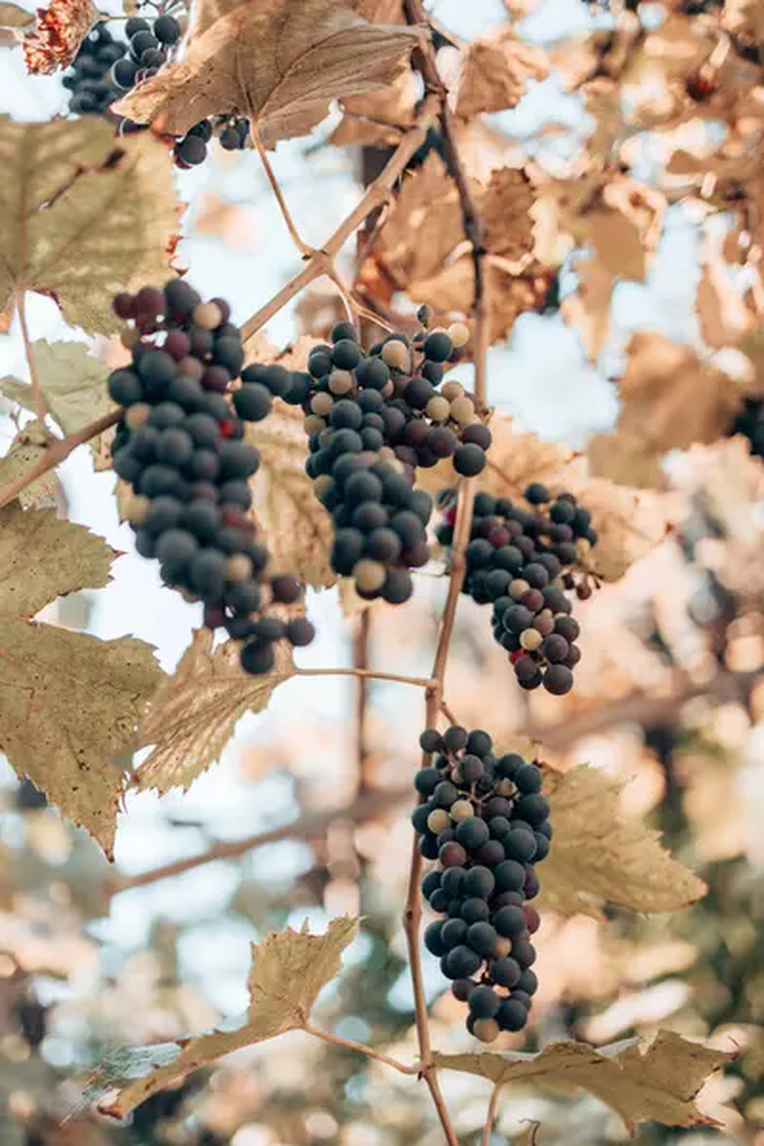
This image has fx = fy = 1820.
Question: What is the maximum extent of the grape bunch at (201, 463) (cm)?
Answer: 13.3

Question: Give the true size of the grapevine leaf at (614, 1074) along its longest axis. I need it in cm.
Answer: 12.8

